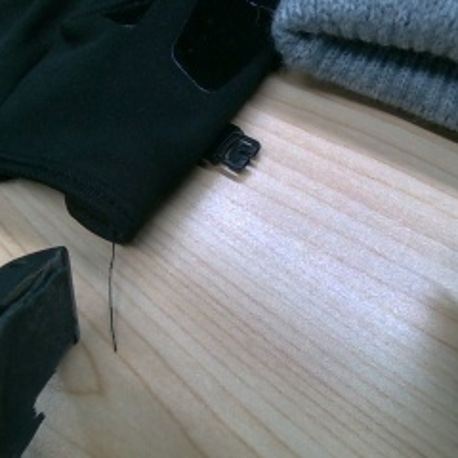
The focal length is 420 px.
Input: Give the position of the black glove in the camera frame (x forward, y left, z up), in cm.
Output: (10.8, 4.2, 3.5)
Input: What is the position of the small black clip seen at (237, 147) expressed in the camera frame? Axes: x forward, y left, z up. Answer in cm.
Output: (11.7, 0.0, 2.3)
